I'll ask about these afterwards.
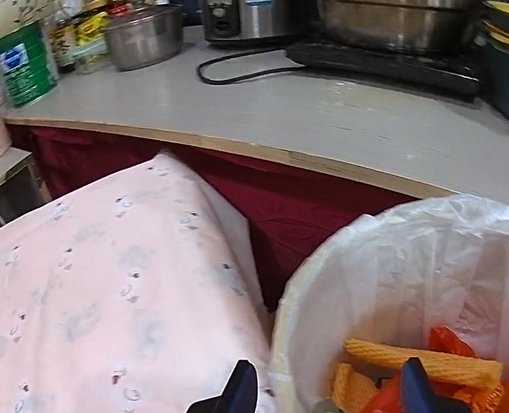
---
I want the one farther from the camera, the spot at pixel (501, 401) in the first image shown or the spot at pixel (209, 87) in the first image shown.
the spot at pixel (209, 87) in the first image shown
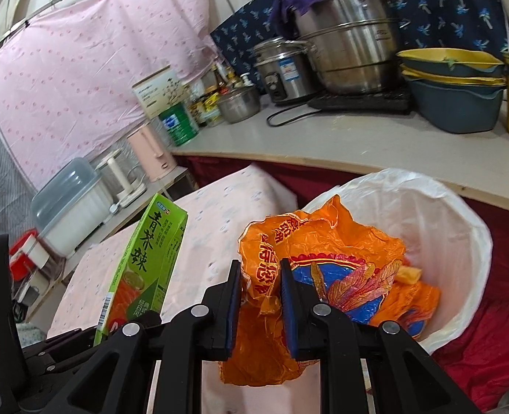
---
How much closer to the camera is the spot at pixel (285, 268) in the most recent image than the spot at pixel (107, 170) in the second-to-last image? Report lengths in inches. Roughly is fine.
23 inches
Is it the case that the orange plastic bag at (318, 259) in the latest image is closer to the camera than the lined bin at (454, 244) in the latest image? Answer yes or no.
yes
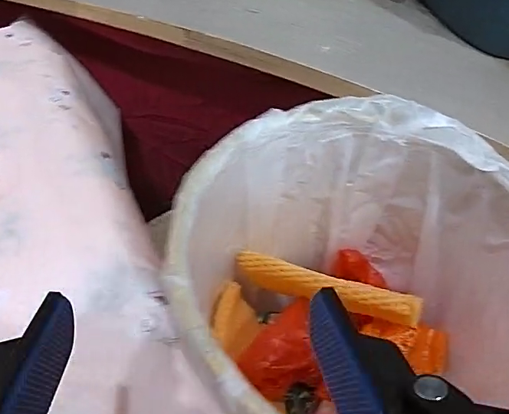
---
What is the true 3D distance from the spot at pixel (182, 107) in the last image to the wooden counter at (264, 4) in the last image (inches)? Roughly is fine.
approximately 7 inches
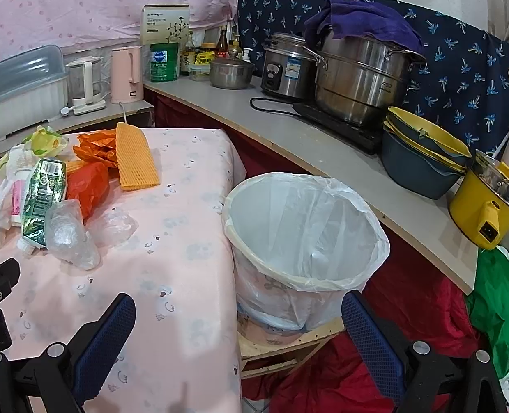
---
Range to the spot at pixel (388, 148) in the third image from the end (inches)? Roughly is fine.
approximately 13 inches
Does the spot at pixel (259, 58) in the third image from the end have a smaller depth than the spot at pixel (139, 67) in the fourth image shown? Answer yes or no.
yes
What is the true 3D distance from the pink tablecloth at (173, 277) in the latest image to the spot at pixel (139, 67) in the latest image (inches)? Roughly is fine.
approximately 35 inches
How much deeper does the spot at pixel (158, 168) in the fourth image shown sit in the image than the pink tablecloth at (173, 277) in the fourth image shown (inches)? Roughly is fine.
approximately 7 inches
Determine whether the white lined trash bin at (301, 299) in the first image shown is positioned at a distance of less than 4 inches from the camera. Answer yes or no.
no
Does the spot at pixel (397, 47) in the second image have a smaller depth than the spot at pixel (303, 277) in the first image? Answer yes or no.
no
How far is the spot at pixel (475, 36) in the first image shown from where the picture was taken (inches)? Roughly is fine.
approximately 18 inches
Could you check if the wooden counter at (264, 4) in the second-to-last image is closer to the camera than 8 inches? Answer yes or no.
no
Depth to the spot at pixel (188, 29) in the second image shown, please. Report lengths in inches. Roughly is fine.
approximately 37 inches
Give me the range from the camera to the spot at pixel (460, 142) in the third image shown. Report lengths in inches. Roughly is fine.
approximately 12 inches
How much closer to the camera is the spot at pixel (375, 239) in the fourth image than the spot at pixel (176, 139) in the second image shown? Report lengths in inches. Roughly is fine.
24 inches
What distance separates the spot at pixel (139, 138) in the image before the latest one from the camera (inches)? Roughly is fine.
approximately 23 inches
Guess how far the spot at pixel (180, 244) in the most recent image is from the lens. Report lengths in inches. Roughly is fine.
approximately 12 inches
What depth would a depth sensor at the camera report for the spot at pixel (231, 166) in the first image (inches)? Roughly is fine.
approximately 20 inches
